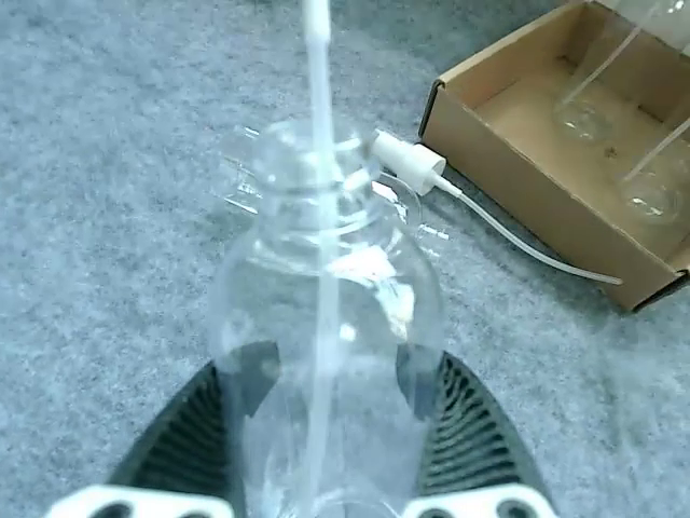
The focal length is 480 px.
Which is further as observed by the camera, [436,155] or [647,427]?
[436,155]

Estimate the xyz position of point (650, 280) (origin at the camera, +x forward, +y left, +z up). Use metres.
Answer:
(0.222, -0.133, -0.009)

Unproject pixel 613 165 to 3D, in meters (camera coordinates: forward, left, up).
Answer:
(0.297, -0.156, 0.057)

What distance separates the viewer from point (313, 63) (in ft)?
1.04

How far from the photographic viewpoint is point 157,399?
0.633 ft

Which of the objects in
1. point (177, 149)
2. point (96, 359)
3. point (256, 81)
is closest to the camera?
point (96, 359)

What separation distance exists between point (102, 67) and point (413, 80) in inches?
7.48

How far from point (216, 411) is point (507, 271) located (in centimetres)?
18.3

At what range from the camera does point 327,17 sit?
341 millimetres

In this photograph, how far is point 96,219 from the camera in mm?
234

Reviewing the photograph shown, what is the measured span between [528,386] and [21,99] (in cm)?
30.3

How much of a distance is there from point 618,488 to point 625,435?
0.02 m

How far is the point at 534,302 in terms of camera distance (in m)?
0.24

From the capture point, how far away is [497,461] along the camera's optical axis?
84mm

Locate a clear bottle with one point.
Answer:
(325, 292)

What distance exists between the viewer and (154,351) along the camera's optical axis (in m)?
0.20

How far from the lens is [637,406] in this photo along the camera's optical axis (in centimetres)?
21.7

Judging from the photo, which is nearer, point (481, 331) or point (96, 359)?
point (96, 359)
